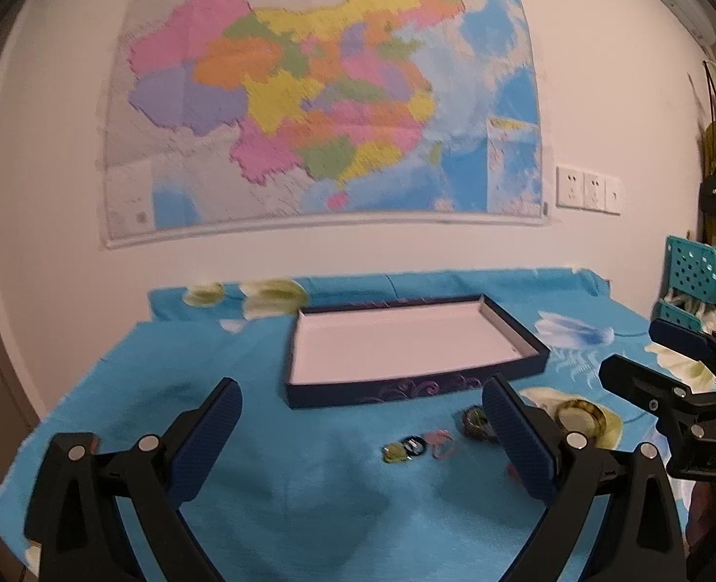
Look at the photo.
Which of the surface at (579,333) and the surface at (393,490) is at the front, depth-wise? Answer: the surface at (393,490)
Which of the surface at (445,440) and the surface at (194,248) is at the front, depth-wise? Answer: the surface at (445,440)
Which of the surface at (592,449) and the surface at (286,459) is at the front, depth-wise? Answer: the surface at (592,449)
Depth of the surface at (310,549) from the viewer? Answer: around 14.0 centimetres
